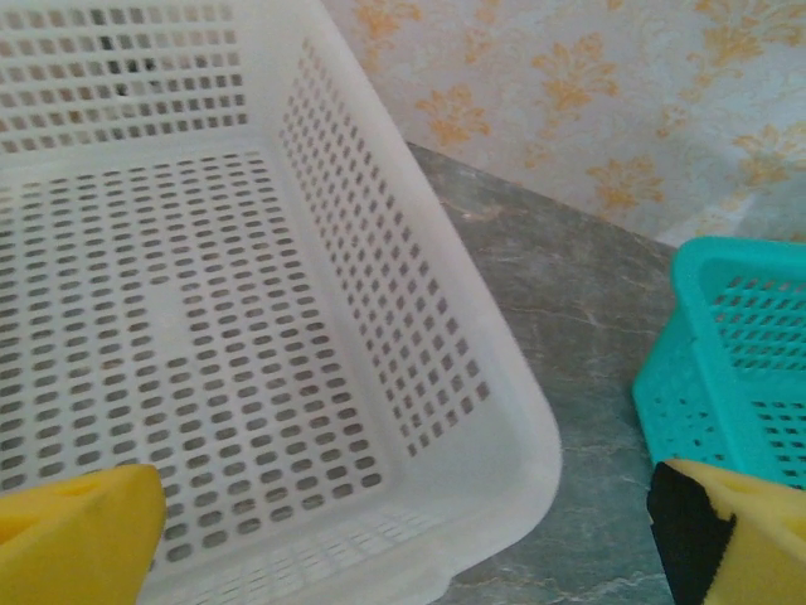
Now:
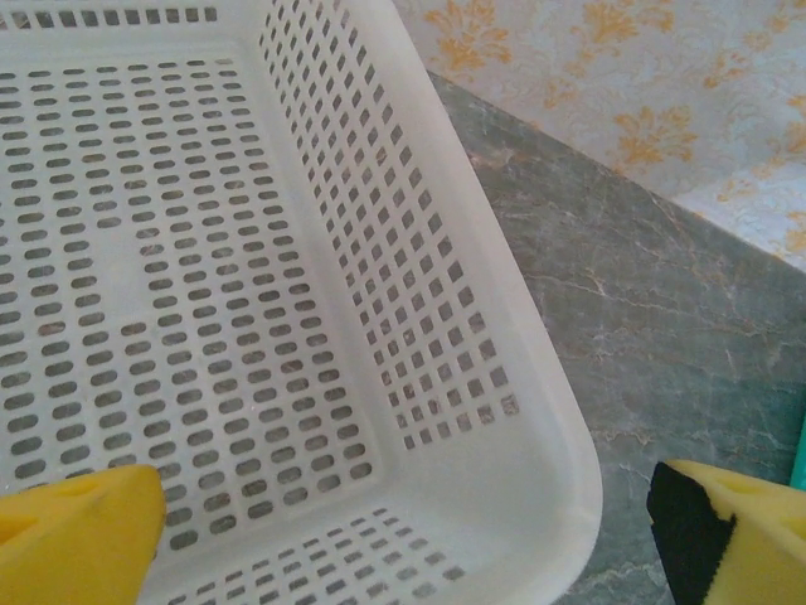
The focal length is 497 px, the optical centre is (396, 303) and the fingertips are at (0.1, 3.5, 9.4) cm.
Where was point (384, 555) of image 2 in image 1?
[388, 546]
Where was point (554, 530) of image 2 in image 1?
[519, 482]
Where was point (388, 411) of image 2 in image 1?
[393, 424]
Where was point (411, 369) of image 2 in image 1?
[408, 381]
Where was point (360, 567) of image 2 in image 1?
[368, 559]
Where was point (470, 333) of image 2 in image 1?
[448, 337]
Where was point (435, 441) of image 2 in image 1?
[431, 442]
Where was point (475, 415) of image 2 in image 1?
[459, 408]
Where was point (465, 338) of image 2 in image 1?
[445, 342]
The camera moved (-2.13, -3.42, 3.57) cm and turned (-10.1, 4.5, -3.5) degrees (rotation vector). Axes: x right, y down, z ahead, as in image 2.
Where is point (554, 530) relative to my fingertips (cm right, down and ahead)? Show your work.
In image 1: (519, 482)
Lens distortion: small
Without the rotation = (519, 482) rotated by (10.1, -4.5, 3.5) degrees = (466, 392)
Shift in y = 392 - 530 = -138 px
Pixels from centre = 392 - 303 = 89 px
Depth = (focal length * move down - pixels from centre * move ahead) / shift = (497 * (-3.42) - 89 * 3.57) / (-138) = (-1699.74 - 317.73) / (-138) = -2017.47 / (-138) = 14.6 cm
Right of the camera = (x - centre x) * depth / focal length = (554 - 396) * 14.6 / 497 = 4.6 cm
Down from the camera = (y - centre y) * depth / focal length = (530 - 303) * 14.6 / 497 = 6.7 cm
Offset = (right, down, depth) - fingertips = (4.6, 6.7, 14.6) - (0.1, 3.5, 9.4) = (4.5, 3.2, 5.2) cm
If I closed now, would that point be between the fingertips? no
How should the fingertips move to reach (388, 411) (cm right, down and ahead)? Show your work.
In image 1: (393, 424)
Lens distortion: small
Without the rotation = (393, 424) rotated by (10.1, -4.5, 3.5) degrees = (350, 333)
Shift in y = 333 - 411 = -78 px
Pixels from centre = 333 - 303 = 30 px
Depth = (focal length * move down - pixels from centre * move ahead) / shift = (497 * (-3.42) - 30 * 3.57) / (-78) = (-1699.74 - 107.1) / (-78) = -1806.84 / (-78) = 23.2 cm
Right of the camera = (x - centre x) * depth / focal length = (388 - 396) * 23.2 / 497 = -0.4 cm
Down from the camera = (y - centre y) * depth / focal length = (411 - 303) * 23.2 / 497 = 5.0 cm
Offset = (right, down, depth) - fingertips = (-0.4, 5.0, 23.2) - (0.1, 3.5, 9.4) = (-0.5, 1.5, 13.8) cm
If I closed now, would that point be between the fingertips? no
